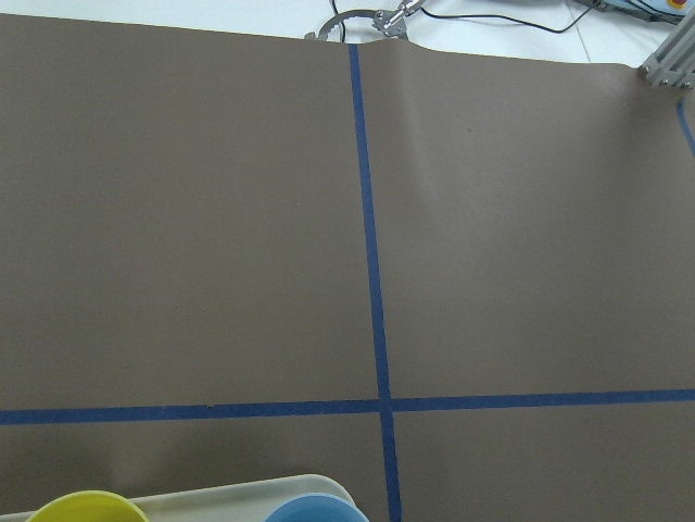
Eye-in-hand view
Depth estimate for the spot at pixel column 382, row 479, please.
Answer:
Approximately 14.6 inches
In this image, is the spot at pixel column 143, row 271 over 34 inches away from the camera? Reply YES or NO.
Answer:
NO
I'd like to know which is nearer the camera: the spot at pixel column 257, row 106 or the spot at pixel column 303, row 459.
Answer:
The spot at pixel column 303, row 459
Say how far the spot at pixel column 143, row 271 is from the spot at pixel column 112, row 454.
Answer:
Approximately 5.5 inches
